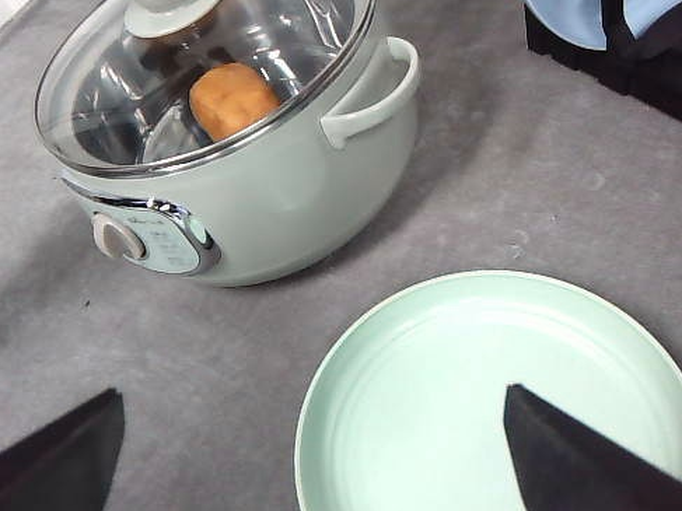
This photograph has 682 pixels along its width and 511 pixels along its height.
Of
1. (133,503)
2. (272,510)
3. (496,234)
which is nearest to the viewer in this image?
(272,510)

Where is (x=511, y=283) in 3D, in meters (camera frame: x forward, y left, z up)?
(0.372, -0.099, -0.016)

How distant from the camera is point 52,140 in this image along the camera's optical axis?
1.307ft

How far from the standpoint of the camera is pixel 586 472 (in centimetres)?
9.5

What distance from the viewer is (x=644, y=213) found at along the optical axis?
15.71 inches

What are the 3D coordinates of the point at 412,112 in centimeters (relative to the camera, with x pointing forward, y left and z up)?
(40.0, -4.5, 9.0)

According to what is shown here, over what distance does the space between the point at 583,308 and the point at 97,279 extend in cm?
36.4

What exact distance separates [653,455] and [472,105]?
28.4cm

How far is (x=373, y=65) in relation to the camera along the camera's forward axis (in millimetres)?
367

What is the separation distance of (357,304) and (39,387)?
9.62 inches

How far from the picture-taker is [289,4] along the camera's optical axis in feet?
1.547

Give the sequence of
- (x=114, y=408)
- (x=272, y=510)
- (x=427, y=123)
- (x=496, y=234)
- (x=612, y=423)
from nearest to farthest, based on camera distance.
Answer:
(x=114, y=408) → (x=612, y=423) → (x=272, y=510) → (x=496, y=234) → (x=427, y=123)

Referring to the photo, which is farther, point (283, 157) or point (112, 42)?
point (112, 42)

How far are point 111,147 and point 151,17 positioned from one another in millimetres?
114

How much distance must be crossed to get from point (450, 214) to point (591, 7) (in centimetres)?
17.5

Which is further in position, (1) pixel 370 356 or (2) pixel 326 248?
(2) pixel 326 248

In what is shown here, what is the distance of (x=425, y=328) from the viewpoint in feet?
1.258

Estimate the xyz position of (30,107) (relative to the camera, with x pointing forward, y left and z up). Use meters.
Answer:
(0.701, 0.349, 0.167)

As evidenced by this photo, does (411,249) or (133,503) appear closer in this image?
(133,503)

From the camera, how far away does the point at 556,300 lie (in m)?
0.361

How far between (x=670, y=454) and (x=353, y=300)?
0.197 m

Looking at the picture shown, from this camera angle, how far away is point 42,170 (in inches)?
24.50

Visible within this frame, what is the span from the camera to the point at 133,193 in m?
0.360
